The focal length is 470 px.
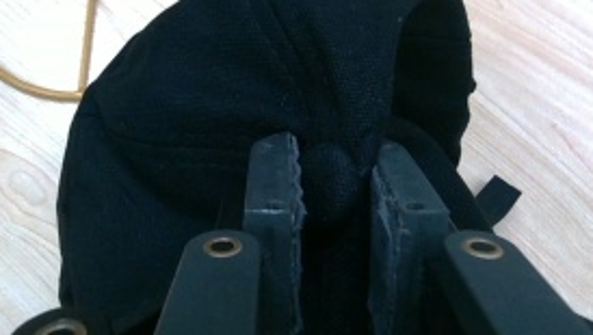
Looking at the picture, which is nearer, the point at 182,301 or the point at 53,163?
the point at 182,301

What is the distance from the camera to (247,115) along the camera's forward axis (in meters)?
0.114

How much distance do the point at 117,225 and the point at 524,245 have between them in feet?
0.697

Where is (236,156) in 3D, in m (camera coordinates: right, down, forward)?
(-0.015, -0.003, 0.118)

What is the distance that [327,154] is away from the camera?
0.101 meters

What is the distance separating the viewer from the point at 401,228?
79 mm

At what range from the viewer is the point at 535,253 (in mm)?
255

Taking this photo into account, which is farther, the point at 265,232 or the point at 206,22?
the point at 206,22

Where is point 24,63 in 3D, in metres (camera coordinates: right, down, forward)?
(-0.161, -0.062, 0.270)

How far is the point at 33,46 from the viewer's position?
0.274 metres

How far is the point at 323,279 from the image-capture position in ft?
0.313

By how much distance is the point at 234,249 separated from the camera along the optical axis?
0.073 m

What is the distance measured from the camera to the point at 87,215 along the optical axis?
14.2 cm

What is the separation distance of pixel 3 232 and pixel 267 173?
0.210m

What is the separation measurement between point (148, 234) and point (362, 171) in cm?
6.6

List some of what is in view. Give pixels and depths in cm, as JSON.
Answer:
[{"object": "black cap", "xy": [280, 46], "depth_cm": 11.1}]

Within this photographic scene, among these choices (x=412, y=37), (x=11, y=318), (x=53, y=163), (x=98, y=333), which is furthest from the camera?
(x=53, y=163)

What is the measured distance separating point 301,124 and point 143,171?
0.052 metres
